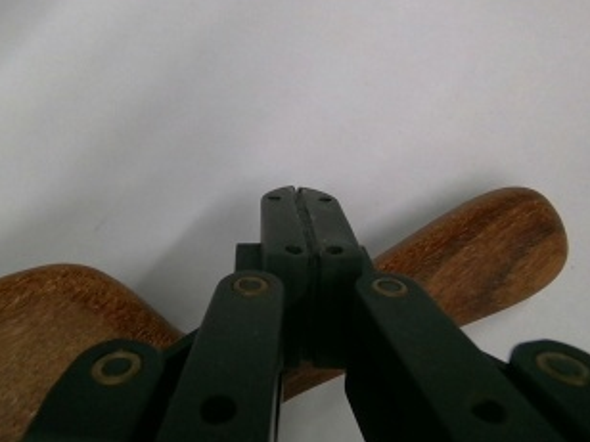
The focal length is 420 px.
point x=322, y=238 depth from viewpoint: 3.4 inches
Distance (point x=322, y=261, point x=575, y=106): 4.5 inches
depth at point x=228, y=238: 4.8 inches
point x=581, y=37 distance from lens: 5.6 inches
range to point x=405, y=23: 5.3 inches
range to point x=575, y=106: 5.6 inches
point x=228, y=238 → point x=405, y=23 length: 3.5 inches
